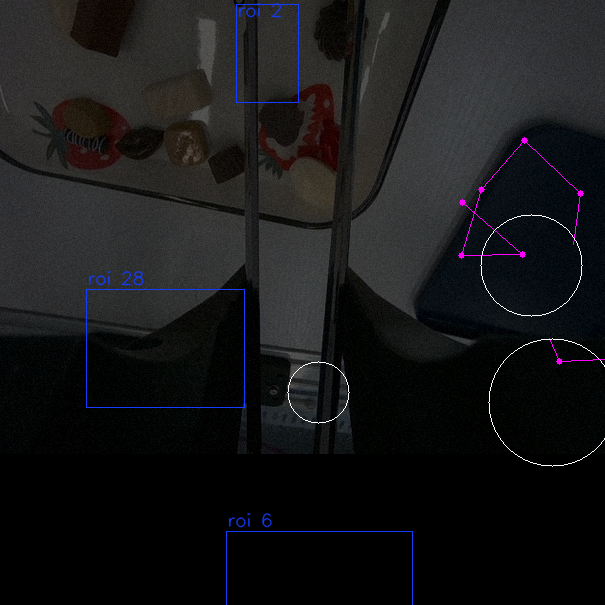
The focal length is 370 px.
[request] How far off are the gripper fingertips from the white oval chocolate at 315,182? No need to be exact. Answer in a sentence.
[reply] That's about 10 cm.
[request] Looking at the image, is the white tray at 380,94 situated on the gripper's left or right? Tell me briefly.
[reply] Hmm, right.
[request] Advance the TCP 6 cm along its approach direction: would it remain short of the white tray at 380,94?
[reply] yes
